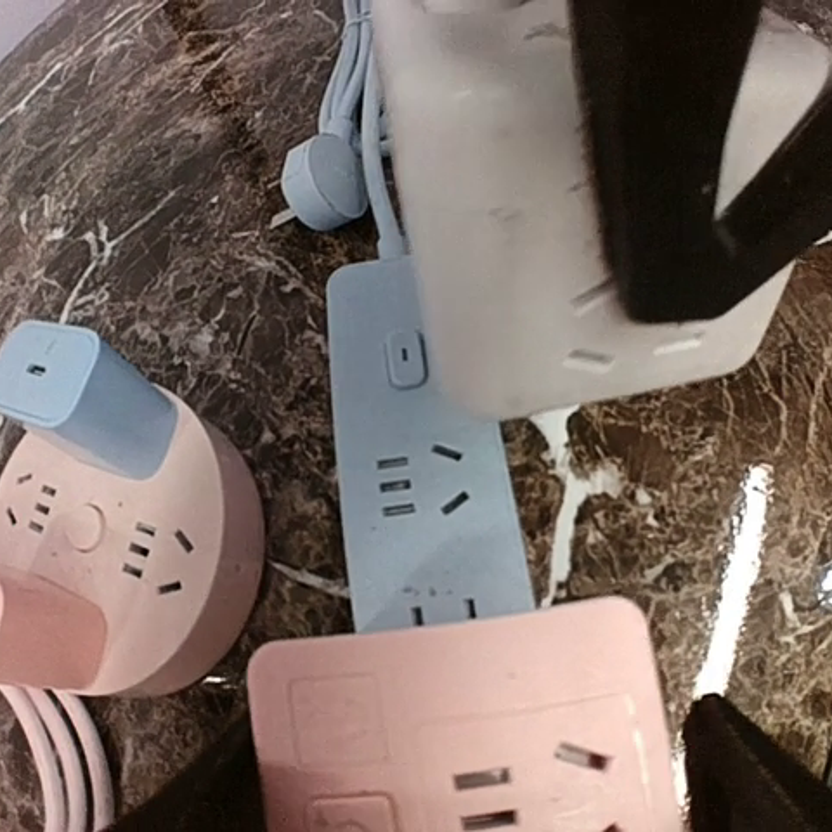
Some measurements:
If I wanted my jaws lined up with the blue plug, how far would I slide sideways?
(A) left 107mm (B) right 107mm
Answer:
A
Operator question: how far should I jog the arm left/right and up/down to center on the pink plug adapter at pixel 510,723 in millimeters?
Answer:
Right 1mm / up 19mm
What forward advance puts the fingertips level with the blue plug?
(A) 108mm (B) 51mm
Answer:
B
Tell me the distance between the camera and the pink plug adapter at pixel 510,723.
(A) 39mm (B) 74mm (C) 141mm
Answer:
B
